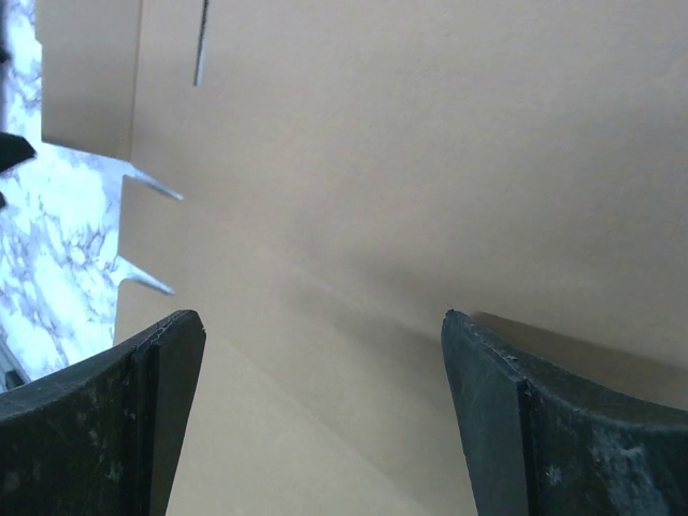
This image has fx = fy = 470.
> distance camera the point at (108, 105)
about 29.0 centimetres
> Where along the depth axis is the point at (645, 238), counting from the camera?
about 12.0 centimetres
> From this vantage point, how far off is the point at (374, 80)?
about 17.0 centimetres
> Between the point at (645, 238) and the point at (427, 201), what's the distance?
about 6.5 centimetres
> Distance from the point at (374, 80) to the point at (169, 295)?
about 18.5 centimetres
